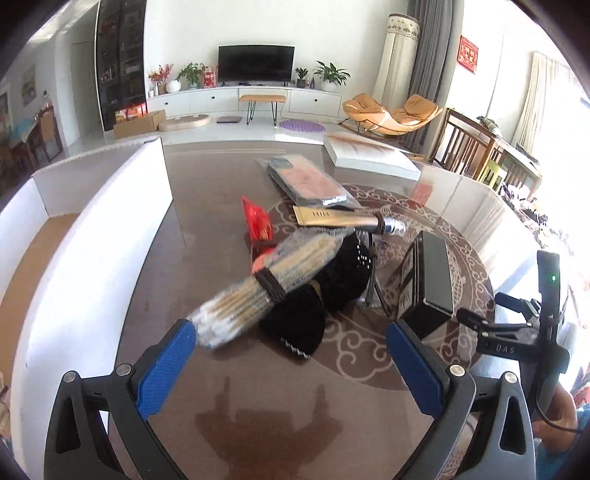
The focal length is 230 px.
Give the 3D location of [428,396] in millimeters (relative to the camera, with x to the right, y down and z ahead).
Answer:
(50, 50, 59)

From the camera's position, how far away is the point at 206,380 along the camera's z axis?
156 mm

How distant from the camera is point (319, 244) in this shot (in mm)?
174

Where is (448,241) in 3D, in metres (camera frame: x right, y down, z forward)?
(0.264, -0.024, 0.309)

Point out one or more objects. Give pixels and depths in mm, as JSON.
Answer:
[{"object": "bagged cotton swabs", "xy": [265, 288], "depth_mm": 161}, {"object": "black knitted cloth", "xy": [313, 295], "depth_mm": 181}]

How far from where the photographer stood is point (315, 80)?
2157 mm

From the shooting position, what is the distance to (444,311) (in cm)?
14.9

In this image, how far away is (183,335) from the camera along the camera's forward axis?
95 millimetres

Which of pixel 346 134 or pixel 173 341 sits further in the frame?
pixel 346 134

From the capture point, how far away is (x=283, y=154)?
17.18 inches

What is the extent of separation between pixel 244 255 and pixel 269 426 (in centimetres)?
17.4

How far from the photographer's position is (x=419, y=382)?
0.07 metres

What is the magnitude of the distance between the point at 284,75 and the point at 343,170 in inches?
103.00

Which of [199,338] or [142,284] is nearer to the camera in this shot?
[199,338]

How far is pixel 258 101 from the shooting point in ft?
6.53

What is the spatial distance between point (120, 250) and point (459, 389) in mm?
251

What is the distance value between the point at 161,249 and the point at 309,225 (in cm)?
17.5
